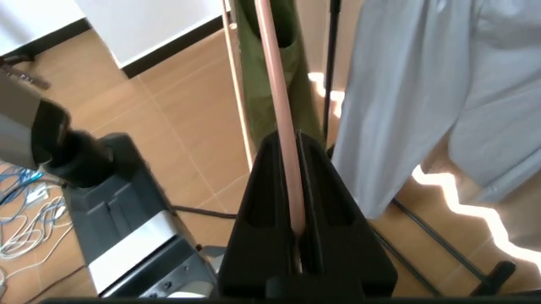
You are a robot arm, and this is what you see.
**Question:** For this image, is pixel (429, 24) less than 70 cm away from the camera? Answer yes or no.
**Answer:** Yes.

**Question:** Does pixel (59, 46) appear closer to the camera than pixel (178, 192) in this picture? Answer yes or no.
**Answer:** No.

**Question:** Which is nearer in depth, pixel (363, 145) or pixel (122, 244)?
**Answer:** pixel (122, 244)

**Question:** How far away does pixel (186, 188) sit from the point where this was shot? In cm, please. Leave out the unit.
**Answer:** 132.6

**Question:** Give an estimate of the distance between pixel (178, 192) and pixel (363, 145). In cm, please. Leave out the unit.
**Answer:** 95.8

**Question:** How far off is pixel (402, 131) from whoever took this picture? In cm, please. Leave out the unit.
**Answer:** 58.3

